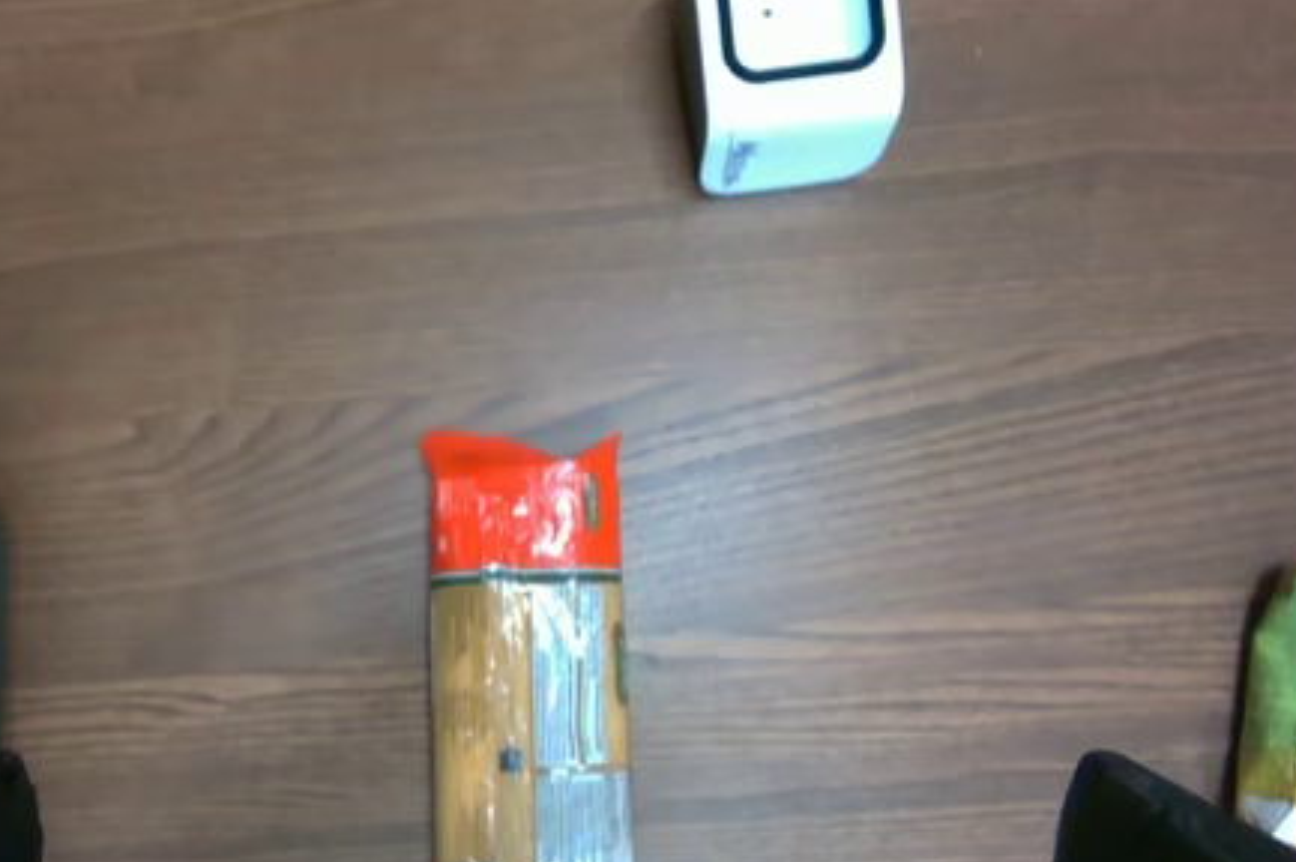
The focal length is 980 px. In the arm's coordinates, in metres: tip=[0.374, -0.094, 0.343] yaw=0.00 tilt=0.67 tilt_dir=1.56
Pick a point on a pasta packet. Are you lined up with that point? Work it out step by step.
Pasta packet: at (534, 731)
Where the gripper would land if it went straight down: (522, 710)
Error right in the image ≈ 0.004 m
Error up in the image ≈ -0.009 m
Image right, in the arm's axes = (cos(yaw), sin(yaw)) = (cos(0.00), sin(0.00)) = (1.000, 0.000)
Image up, in the arm's axes = (-sin(yaw), cos(yaw)) = (0.000, 1.000)
Move = error right × image right + error up × image up = 0.004 × (1.000, 0.000) + (-0.009) × (0.000, 1.000) = (0.004, -0.009) m
New position = tip + move = (0.374, -0.094) + (0.004, -0.009) = (0.378, -0.103) m
Distance to move = √(0.004² + (-0.009)²) = 0.010 m
Lined up (within 0.02 m)? 0.010 < 0.02, so yes
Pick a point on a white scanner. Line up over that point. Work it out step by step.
White scanner: at (794, 49)
Where the gripper would land if it went straight down: (522, 710)
Error right in the image ≈ 0.115 m
Error up in the image ≈ 0.286 m
Image right, in the arm's axes = (cos(yaw), sin(yaw)) = (cos(0.00), sin(0.00)) = (1.000, 0.000)
Image up, in the arm's axes = (-sin(yaw), cos(yaw)) = (0.000, 1.000)
Move = error right × image right + error up × image up = 0.115 × (1.000, 0.000) + 0.286 × (0.000, 1.000) = (0.115, 0.286) m
New position = tip + move = (0.374, -0.094) + (0.115, 0.286) = (0.489, 0.192) m
Distance to move = √(0.115² + 0.286²) = 0.308 m
Lined up before moving (within 0.02 m)? 0.308 ≥ 0.02, so no
